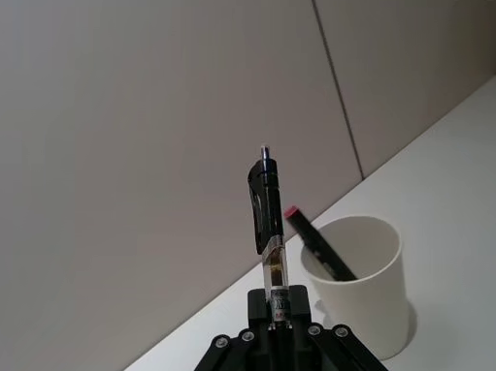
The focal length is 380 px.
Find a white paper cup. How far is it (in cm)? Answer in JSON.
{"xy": [370, 303], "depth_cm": 29.9}
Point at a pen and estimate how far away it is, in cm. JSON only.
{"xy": [264, 172], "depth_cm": 18.9}
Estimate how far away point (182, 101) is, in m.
0.43
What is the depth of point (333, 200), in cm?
59.7
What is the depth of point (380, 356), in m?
0.34
